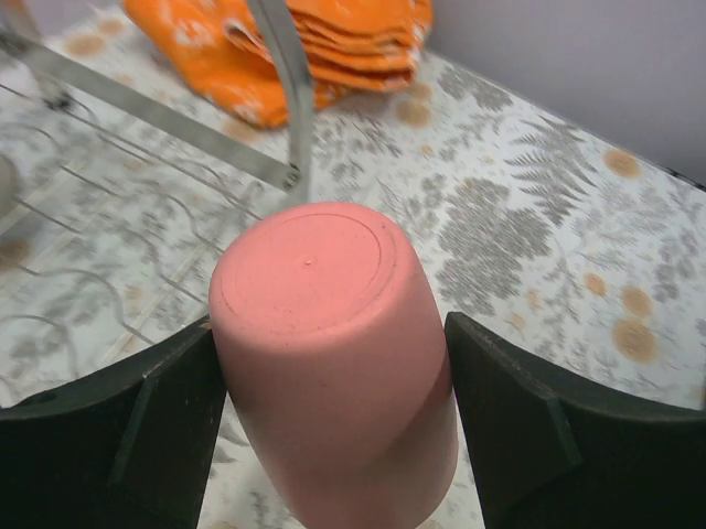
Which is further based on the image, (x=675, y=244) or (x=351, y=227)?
(x=675, y=244)

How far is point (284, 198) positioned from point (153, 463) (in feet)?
1.022

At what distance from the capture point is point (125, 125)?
1.337ft

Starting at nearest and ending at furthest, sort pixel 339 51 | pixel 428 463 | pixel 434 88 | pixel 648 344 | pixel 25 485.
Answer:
1. pixel 25 485
2. pixel 428 463
3. pixel 648 344
4. pixel 339 51
5. pixel 434 88

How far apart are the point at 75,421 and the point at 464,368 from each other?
9.8cm

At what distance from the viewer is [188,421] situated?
0.105m

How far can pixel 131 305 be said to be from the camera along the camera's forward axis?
324 millimetres

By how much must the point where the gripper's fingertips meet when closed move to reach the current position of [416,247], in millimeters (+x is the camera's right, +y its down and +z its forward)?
(65, -37, 235)

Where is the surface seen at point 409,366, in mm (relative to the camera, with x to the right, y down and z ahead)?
(16, 24, 106)

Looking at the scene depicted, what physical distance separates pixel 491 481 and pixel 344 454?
3.6cm

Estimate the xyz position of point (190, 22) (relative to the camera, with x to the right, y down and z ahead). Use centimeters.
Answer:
(-15.0, -24.0, 41.8)

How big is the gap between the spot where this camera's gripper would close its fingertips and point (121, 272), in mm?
253

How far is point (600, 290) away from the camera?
388mm

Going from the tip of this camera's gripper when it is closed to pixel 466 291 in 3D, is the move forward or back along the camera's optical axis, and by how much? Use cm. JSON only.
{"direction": "forward", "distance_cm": 21.9}

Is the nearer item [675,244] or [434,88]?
[675,244]

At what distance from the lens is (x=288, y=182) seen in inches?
12.40

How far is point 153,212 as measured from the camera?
0.366 m

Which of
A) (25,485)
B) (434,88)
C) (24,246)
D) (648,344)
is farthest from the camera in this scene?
(434,88)

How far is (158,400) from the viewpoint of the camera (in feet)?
0.290

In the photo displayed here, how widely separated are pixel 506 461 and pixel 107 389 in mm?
83

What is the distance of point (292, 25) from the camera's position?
0.785ft

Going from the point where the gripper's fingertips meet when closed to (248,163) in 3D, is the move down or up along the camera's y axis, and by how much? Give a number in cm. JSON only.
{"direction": "up", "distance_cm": 9.8}

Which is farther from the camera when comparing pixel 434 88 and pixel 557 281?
pixel 434 88

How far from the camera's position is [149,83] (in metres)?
0.440

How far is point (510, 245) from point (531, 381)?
33.7 centimetres

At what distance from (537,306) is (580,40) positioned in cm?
31.7

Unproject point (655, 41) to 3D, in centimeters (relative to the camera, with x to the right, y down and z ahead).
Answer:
(31.9, -23.3, 43.8)
